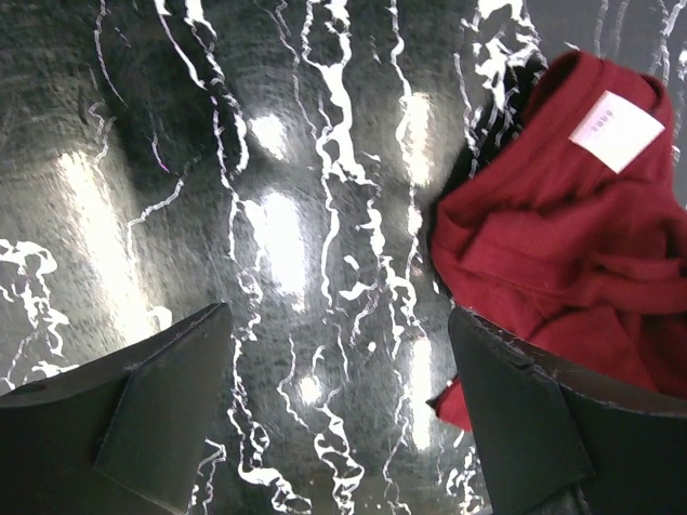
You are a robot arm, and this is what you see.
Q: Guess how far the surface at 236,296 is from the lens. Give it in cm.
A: 23.5 centimetres
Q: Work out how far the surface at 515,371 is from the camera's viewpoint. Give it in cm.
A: 9.2 centimetres
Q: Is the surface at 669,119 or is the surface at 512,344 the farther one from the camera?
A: the surface at 669,119
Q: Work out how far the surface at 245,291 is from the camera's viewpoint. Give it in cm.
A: 23.5 centimetres
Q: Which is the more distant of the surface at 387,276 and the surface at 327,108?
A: the surface at 387,276
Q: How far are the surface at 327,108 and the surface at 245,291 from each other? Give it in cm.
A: 10.7 centimetres
